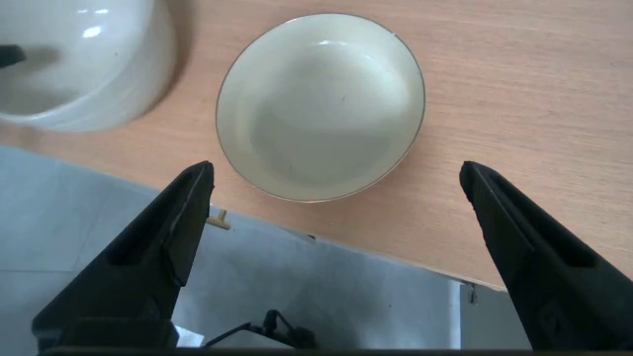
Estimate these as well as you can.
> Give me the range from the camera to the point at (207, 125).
Looks like 0.256 m.
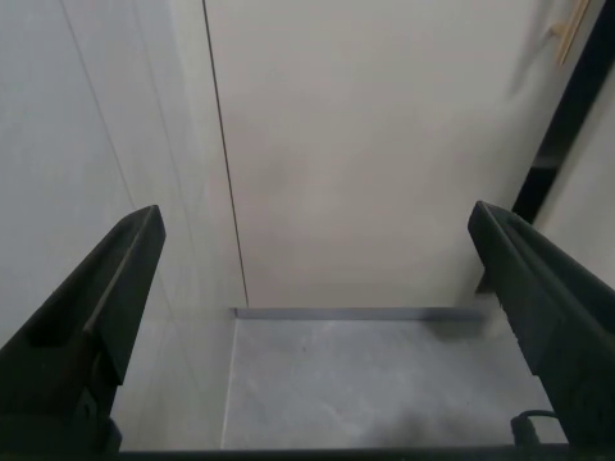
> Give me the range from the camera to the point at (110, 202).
Looks like 0.267 m.
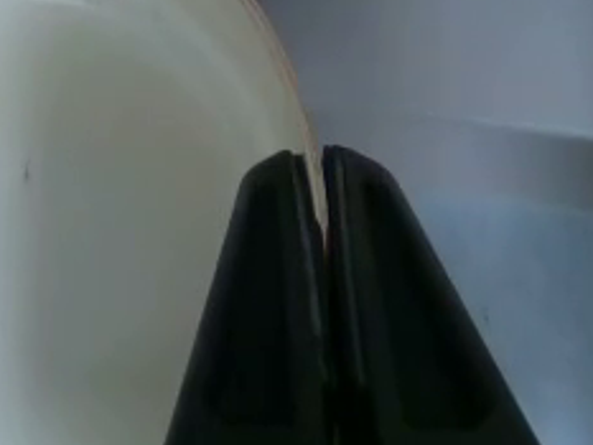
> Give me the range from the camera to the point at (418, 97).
Looks like 0.589 m.
